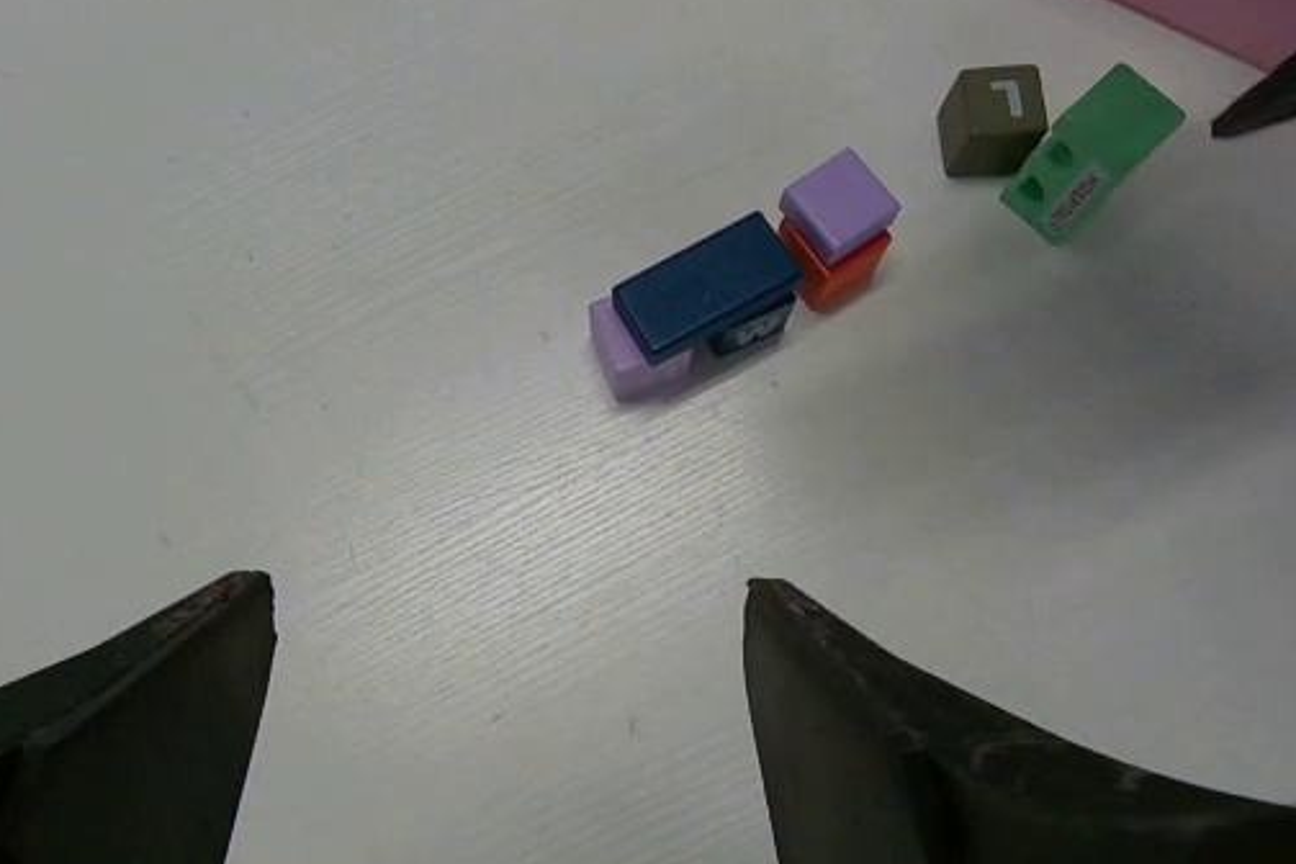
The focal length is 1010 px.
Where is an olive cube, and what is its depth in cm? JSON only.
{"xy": [996, 122], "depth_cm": 37.2}
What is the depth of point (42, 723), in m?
0.087
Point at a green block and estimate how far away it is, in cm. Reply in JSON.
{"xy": [1119, 122], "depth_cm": 33.5}
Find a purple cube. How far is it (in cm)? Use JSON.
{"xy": [842, 204], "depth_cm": 35.1}
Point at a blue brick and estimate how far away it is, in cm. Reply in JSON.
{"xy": [716, 284], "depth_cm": 34.9}
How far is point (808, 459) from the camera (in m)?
0.377
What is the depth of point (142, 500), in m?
0.394
